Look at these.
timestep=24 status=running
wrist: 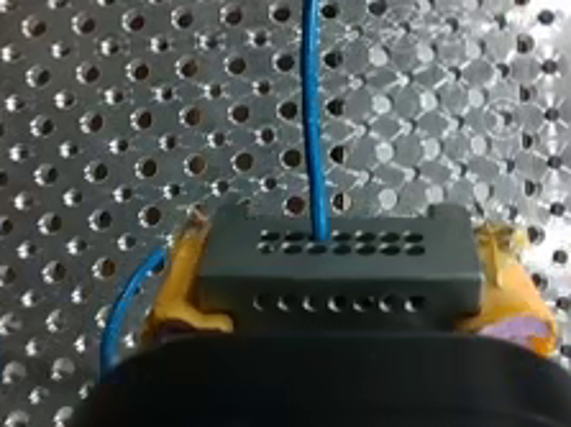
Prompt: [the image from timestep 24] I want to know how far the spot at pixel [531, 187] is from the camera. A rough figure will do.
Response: approximately 0.33 meters

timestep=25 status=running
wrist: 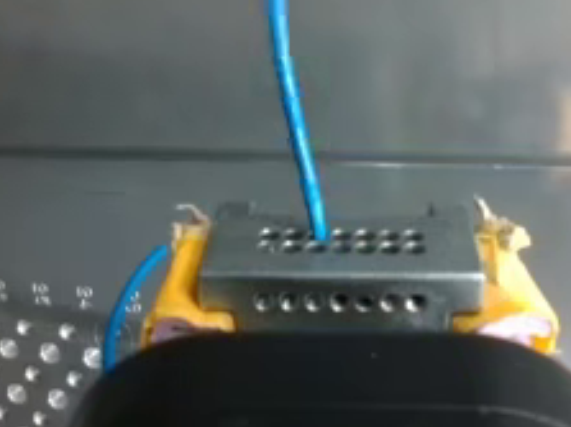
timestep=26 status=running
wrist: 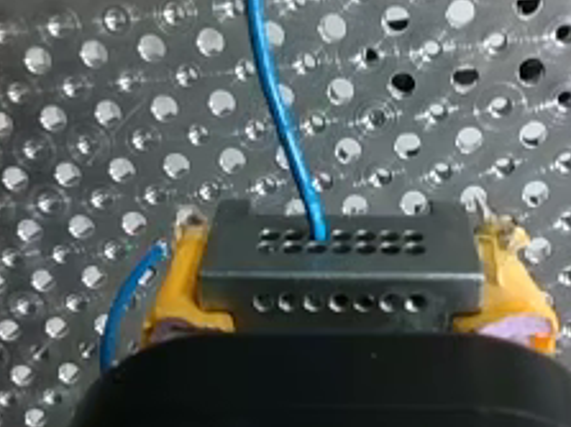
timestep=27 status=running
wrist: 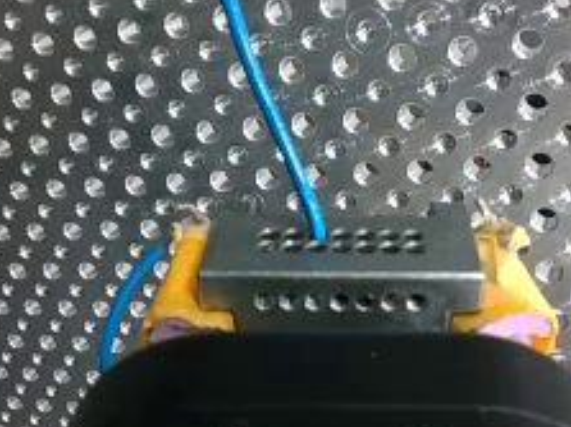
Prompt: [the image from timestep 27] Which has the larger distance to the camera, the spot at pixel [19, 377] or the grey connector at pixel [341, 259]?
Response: the spot at pixel [19, 377]

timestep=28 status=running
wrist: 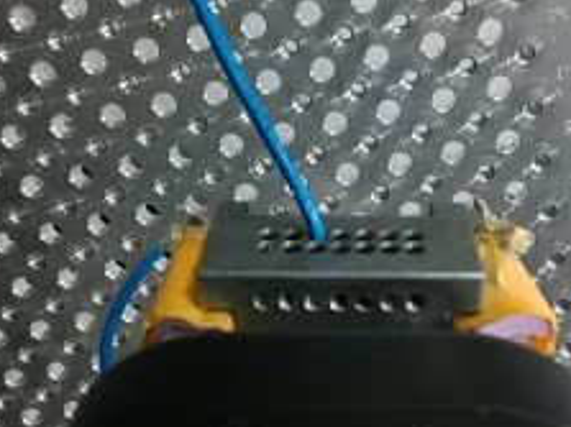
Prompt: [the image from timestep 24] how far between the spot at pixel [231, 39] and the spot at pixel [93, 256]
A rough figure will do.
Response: approximately 0.11 meters

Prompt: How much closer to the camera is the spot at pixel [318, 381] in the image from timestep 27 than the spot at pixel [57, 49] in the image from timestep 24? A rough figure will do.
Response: 0.25 meters

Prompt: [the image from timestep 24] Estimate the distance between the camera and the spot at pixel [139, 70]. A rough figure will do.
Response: approximately 0.34 meters

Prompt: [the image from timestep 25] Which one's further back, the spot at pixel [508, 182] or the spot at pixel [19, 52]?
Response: the spot at pixel [19, 52]

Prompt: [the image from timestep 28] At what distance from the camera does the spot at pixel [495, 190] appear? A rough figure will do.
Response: approximately 0.31 meters

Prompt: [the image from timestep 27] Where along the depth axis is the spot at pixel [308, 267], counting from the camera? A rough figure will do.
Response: approximately 0.12 meters

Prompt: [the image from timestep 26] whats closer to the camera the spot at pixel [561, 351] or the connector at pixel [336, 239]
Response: the connector at pixel [336, 239]

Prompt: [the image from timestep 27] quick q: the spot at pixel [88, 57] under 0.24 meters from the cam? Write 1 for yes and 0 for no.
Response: 0

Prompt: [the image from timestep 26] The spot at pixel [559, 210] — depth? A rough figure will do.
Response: approximately 0.27 meters

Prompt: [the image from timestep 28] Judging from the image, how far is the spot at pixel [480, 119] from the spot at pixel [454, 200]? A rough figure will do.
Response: approximately 0.04 meters

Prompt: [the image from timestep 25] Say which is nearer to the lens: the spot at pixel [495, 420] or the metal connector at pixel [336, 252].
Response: the spot at pixel [495, 420]

